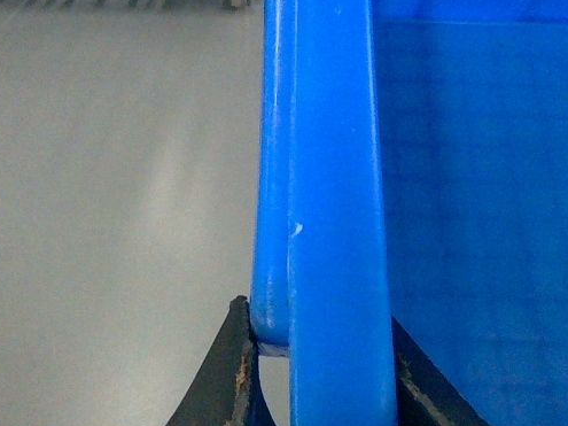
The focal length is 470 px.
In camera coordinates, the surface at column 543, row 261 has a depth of 23.7 cm.
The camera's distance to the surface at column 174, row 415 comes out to 6.7 cm.
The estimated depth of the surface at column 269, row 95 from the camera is 8.9 cm.
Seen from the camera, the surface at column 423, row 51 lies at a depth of 27.1 cm.
